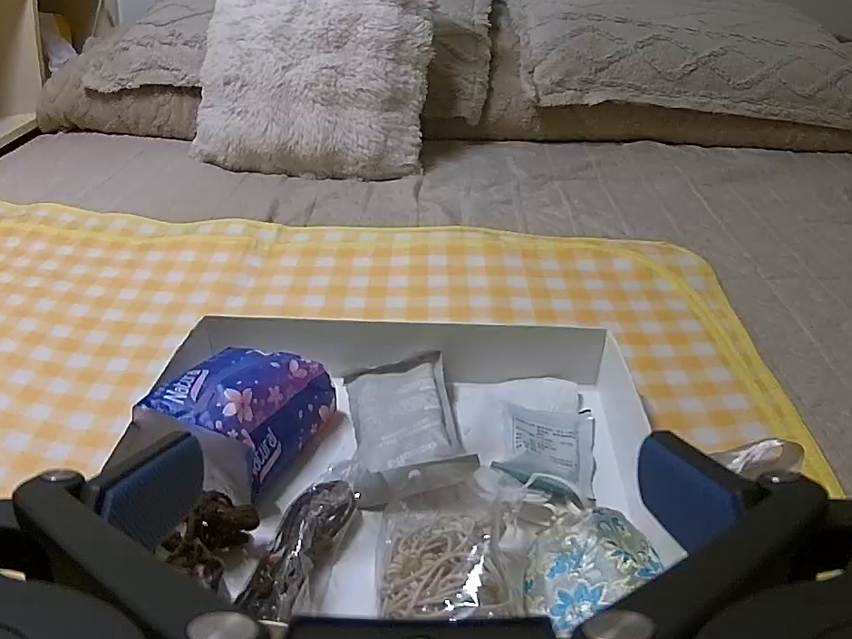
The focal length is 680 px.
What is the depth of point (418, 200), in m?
0.849
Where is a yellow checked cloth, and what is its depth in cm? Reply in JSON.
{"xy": [21, 325], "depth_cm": 55.8}
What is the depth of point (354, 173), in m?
0.914
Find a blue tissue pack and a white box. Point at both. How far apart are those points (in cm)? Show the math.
Blue tissue pack: at (253, 407), depth ≈ 38.8 cm
White box: at (479, 353), depth ≈ 50.4 cm
Gap across the image ≈ 14.4 cm
Depth gap = 50.4 - 38.8 = 11.6 cm
Distance = √(gap across the image² + depth gap²) = √(14.4² + 11.6²) = 18.5 cm
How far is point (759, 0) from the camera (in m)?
1.242
